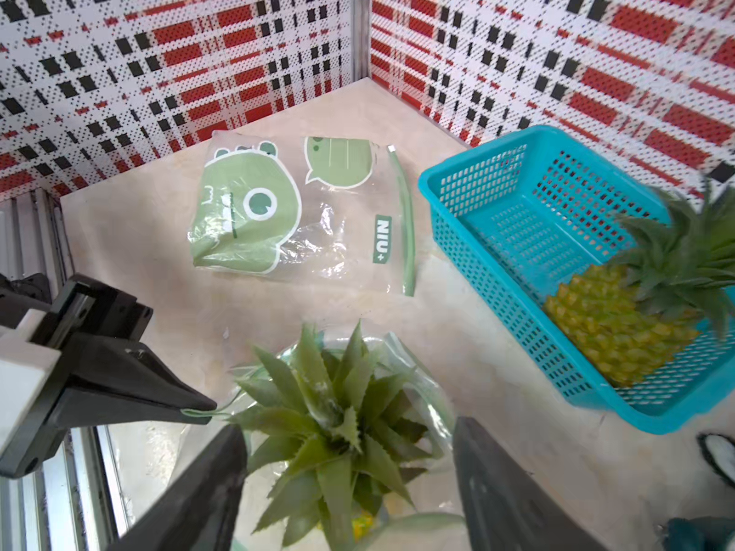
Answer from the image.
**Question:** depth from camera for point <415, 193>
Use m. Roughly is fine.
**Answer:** 0.57 metres

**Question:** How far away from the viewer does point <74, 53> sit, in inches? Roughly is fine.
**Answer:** 18 inches

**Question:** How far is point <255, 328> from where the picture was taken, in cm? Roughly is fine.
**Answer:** 42 centimetres

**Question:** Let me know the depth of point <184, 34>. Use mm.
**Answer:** 534 millimetres

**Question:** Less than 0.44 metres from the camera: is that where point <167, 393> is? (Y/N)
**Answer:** Y

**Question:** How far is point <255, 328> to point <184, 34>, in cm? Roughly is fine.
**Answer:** 52 centimetres

